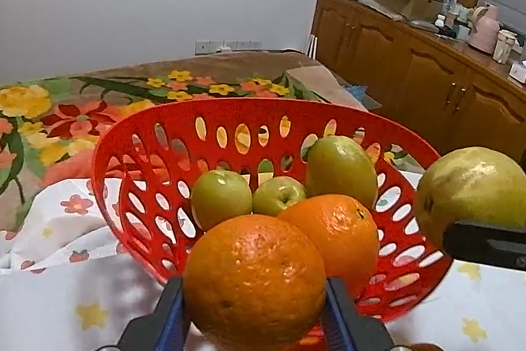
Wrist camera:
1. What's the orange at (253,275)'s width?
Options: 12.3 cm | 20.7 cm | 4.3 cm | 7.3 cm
4.3 cm
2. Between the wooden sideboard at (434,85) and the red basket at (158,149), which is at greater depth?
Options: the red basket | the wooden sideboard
the wooden sideboard
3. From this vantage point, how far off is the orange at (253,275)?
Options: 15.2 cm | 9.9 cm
9.9 cm
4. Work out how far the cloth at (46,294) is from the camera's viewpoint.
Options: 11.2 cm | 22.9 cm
22.9 cm
